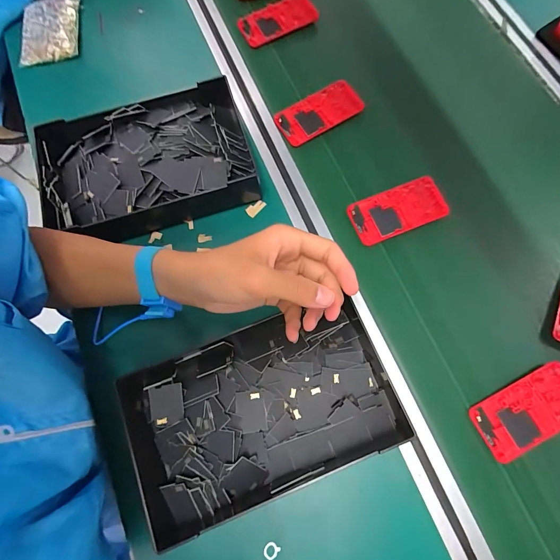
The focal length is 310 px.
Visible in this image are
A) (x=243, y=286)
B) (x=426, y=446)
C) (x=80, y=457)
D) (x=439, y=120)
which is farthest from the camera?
(x=439, y=120)

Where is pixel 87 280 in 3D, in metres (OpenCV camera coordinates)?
(-0.195, 0.001, 0.325)

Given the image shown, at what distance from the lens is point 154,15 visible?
0.611m

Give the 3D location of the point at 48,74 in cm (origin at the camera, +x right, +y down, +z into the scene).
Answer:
(-37.4, -33.3, 53.5)

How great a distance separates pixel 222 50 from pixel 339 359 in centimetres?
50.9

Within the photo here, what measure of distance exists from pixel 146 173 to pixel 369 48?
16.83 inches

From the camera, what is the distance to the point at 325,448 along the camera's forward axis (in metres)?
0.309

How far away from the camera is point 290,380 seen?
0.333 meters

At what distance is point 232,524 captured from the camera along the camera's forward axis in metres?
0.325

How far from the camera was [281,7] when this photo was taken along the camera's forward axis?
51.8 cm

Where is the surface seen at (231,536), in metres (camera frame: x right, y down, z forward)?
(-0.051, 0.275, 0.323)

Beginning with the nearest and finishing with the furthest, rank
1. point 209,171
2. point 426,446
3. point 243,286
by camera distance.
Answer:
point 243,286 < point 426,446 < point 209,171

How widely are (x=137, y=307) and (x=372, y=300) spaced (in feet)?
0.956

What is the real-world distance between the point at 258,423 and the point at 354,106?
43.8cm

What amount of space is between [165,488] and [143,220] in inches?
12.58

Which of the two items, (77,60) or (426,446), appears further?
(77,60)

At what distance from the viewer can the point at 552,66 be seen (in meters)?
0.494

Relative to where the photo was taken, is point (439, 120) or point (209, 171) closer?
point (209, 171)

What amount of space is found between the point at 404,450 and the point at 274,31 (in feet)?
2.035

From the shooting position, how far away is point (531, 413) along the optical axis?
321 mm

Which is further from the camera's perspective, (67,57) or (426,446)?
(67,57)

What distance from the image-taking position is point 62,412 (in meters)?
0.282

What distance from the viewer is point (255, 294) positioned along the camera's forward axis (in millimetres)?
244
